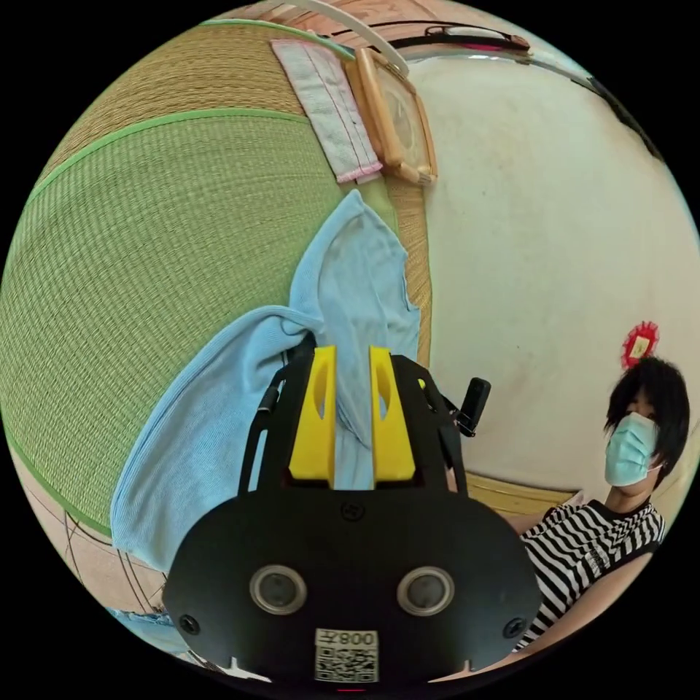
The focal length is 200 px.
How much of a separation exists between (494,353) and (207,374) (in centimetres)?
107.7

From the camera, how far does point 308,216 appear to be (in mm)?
265

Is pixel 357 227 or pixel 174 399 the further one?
pixel 357 227

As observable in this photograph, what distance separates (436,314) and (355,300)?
0.659 metres

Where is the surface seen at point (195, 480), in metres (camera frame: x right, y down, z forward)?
(-0.205, 0.159, 0.184)

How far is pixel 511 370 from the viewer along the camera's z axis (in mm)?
857

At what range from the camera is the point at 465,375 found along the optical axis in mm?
1032

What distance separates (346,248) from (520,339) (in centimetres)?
86.9

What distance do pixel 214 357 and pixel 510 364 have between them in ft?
3.712

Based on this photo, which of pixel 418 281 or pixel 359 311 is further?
pixel 418 281

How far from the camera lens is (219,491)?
8.15 inches

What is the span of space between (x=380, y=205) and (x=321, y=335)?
1.191ft

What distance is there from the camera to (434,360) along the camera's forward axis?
108.1 cm

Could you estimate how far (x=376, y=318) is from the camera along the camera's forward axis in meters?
0.467

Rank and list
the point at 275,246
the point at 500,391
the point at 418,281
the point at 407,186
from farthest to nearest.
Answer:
the point at 500,391 > the point at 418,281 > the point at 407,186 > the point at 275,246

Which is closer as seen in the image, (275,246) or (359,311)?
(275,246)

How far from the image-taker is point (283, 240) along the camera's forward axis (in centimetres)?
24.4

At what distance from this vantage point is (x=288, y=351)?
27.6 centimetres

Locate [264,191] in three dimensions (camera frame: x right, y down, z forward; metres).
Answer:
(-0.114, -0.207, 0.193)

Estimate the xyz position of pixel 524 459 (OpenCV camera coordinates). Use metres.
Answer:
(1.333, 0.813, 1.151)

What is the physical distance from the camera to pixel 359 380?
454 millimetres

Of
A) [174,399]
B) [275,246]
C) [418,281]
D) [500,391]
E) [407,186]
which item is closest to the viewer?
[174,399]

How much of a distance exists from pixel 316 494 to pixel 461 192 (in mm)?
894
